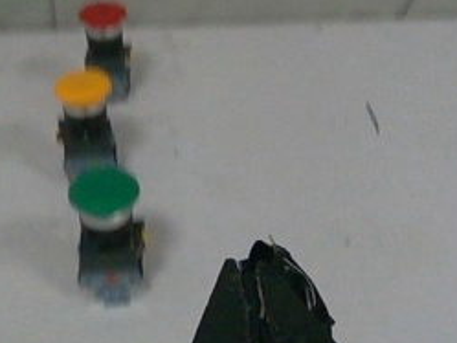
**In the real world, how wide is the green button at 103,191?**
3.8 centimetres.

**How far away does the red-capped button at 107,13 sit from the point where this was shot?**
57.2 centimetres.

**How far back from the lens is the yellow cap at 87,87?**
47.6 centimetres.

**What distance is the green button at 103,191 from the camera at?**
39.3 centimetres.

